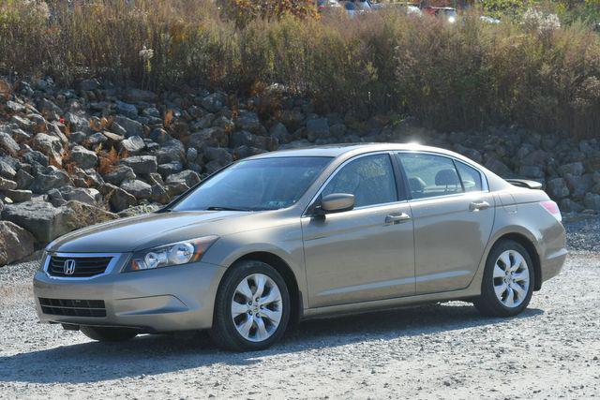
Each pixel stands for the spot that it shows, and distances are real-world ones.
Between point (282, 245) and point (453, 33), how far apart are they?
13.5 m

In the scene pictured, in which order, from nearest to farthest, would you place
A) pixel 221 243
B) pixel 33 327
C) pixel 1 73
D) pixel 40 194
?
1. pixel 221 243
2. pixel 33 327
3. pixel 40 194
4. pixel 1 73

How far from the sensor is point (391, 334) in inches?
359

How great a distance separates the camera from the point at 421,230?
30.7 ft

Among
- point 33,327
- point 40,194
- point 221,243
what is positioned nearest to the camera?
point 221,243

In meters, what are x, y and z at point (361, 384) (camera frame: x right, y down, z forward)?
(0.39, 1.16, 7.04)

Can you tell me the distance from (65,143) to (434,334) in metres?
10.0

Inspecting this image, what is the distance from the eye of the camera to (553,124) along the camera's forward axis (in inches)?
813

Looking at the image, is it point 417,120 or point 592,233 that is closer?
point 592,233

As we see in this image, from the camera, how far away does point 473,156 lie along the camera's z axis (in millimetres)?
19562

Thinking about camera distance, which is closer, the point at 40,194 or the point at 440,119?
the point at 40,194

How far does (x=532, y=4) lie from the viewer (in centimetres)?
2988

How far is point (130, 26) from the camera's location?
2086 cm

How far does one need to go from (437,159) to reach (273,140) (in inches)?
389

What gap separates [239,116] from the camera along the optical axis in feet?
66.4

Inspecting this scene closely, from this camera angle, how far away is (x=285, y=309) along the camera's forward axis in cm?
846

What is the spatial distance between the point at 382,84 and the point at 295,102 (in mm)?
1685

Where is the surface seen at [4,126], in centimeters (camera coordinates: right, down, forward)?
(-453, -112, 1712)

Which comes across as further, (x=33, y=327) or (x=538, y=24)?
(x=538, y=24)

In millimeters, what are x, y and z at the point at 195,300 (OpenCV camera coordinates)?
(-748, 718, 7996)

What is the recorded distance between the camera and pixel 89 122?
60.6 feet

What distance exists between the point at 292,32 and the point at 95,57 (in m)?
3.91

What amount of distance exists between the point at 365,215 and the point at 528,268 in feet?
6.35
